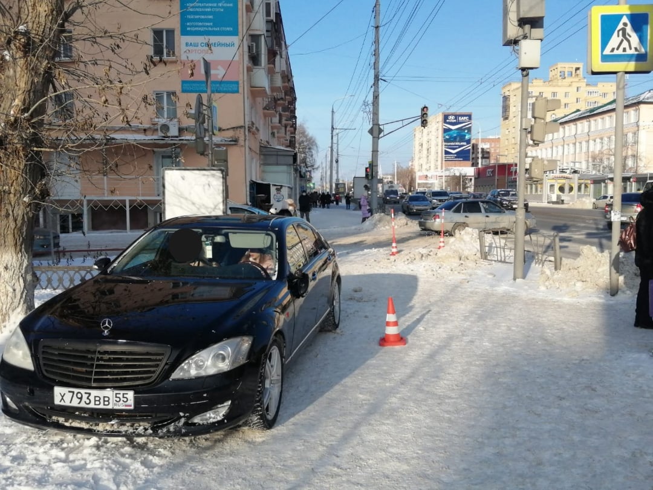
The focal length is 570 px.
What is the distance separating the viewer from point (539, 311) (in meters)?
8.24

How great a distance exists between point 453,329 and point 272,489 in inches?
172

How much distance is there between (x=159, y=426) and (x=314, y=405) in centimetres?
147

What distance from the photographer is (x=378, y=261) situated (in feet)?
44.1

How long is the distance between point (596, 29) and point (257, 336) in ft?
24.9

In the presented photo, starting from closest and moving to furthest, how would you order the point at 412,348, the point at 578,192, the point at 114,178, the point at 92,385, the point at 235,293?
the point at 92,385 < the point at 235,293 < the point at 412,348 < the point at 114,178 < the point at 578,192

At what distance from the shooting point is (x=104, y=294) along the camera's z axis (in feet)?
14.8

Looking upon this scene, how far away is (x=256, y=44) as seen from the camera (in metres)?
29.6

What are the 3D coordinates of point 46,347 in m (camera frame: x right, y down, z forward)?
(-1.85, 0.68, 3.77)

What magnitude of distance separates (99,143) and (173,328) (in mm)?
4407

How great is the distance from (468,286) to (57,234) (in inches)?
481

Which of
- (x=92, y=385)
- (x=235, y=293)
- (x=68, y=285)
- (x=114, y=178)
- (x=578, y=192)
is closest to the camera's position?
(x=92, y=385)

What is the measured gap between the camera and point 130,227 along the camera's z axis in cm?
2750

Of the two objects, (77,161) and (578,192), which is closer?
(77,161)

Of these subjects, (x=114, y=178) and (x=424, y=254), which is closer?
(x=424, y=254)

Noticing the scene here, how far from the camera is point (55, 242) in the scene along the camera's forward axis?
1634cm

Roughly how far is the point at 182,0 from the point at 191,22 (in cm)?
125

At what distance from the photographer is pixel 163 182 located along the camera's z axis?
12.2 metres

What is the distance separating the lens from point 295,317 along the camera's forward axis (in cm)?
498

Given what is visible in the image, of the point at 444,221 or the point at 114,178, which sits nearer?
the point at 444,221

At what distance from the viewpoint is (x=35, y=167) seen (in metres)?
6.65

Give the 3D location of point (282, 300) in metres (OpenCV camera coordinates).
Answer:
(-0.36, 0.46, 4.66)

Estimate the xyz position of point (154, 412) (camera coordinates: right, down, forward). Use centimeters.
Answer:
(-108, 104, 357)
